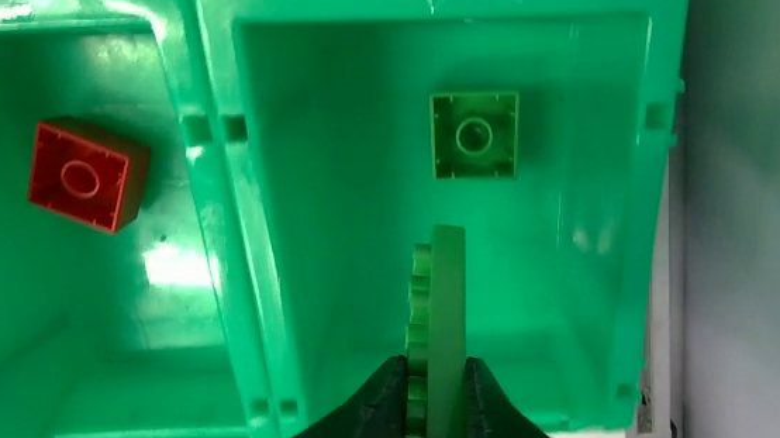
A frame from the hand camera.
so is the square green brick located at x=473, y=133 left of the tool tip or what no
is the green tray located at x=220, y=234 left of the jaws yes
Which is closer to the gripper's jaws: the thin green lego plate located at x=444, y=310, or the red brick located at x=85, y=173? the thin green lego plate
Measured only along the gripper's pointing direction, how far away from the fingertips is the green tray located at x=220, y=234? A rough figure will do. approximately 3cm
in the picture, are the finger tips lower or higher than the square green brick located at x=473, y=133 lower
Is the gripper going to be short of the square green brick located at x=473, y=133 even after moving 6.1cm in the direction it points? yes
